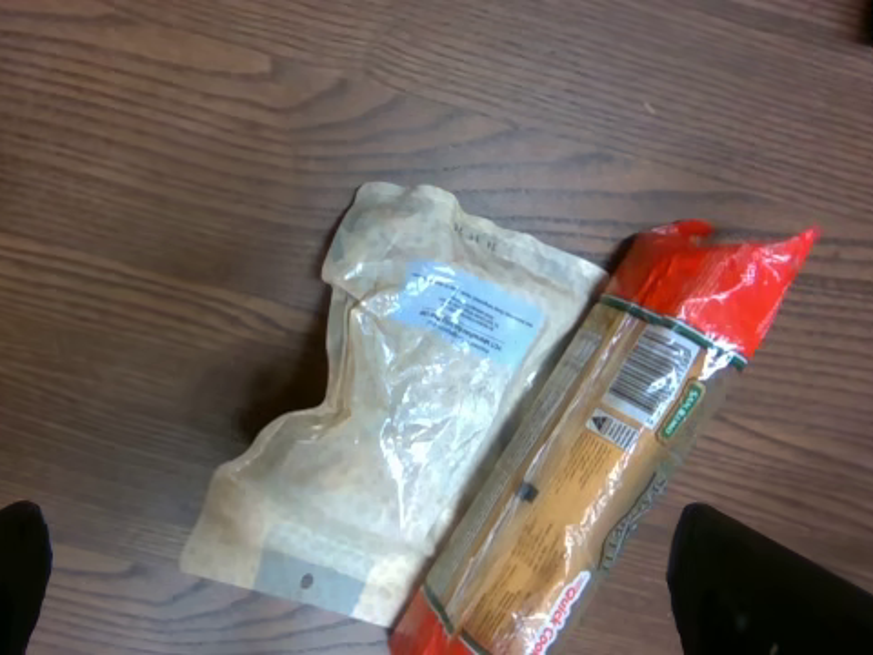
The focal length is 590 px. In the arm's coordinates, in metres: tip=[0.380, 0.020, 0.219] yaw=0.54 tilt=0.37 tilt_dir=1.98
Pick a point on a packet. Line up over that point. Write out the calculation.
Packet: pixel (459, 297)
Spot straight below the gripper: (328, 360)
Offset right in the picture ≈ 0.063 m
Offset up in the picture ≈ 0.032 m
Picture right, in the arm's axes = (cos(yaw), sin(yaw)) = (cos(0.54), sin(0.54)) = (0.858, 0.514)
Picture up, in the arm's axes = (-sin(yaw), cos(yaw)) = (-0.514, 0.858)
Move = offset right × picture right + offset up × picture up = 0.063 × (0.858, 0.514) + 0.032 × (-0.514, 0.858) = (0.038, 0.060) m
New position = tip + move = (0.380, 0.020) + (0.038, 0.060) = (0.418, 0.080) m
Length of the move = √(0.038² + 0.060²) = 0.071 m
Lined up before the move (within 0.02 m)? 0.071 ≥ 0.02, so no
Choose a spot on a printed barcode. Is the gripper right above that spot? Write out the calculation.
Printed barcode: pixel (657, 366)
Spot straight below the gripper: (328, 360)
Offset right in the picture ≈ 0.151 m
Offset up in the picture ≈ 0.003 m
Picture right, in the arm's axes = (cos(yaw), sin(yaw)) = (cos(0.54), sin(0.54)) = (0.858, 0.514)
Picture up, in the arm's axes = (-sin(yaw), cos(yaw)) = (-0.514, 0.858)
Move = offset right × picture right + offset up × picture up = 0.151 × (0.858, 0.514) + 0.003 × (-0.514, 0.858) = (0.128, 0.080) m
New position = tip + move = (0.380, 0.020) + (0.128, 0.080) = (0.508, 0.100) m
Length of the move = √(0.128² + 0.080²) = 0.151 m
Lined up (within 0.02 m)? 0.151 ≥ 0.02, so no
